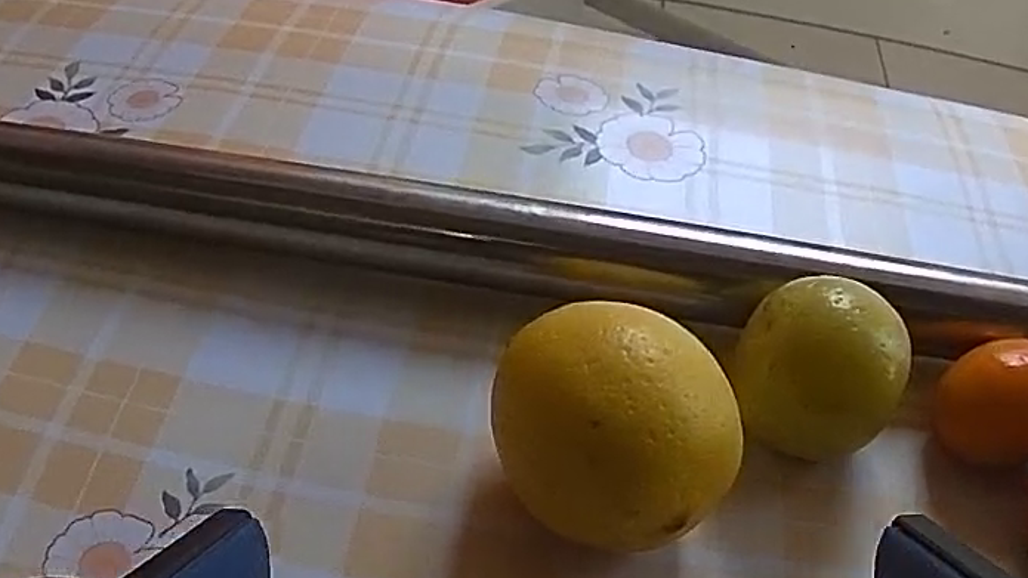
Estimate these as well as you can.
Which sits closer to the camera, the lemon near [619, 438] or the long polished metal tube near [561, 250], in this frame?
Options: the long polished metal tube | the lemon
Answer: the lemon
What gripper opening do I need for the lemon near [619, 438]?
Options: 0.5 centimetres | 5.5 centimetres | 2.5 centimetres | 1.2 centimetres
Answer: 5.5 centimetres
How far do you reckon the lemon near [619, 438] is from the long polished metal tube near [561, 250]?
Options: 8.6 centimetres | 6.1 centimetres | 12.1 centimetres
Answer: 8.6 centimetres
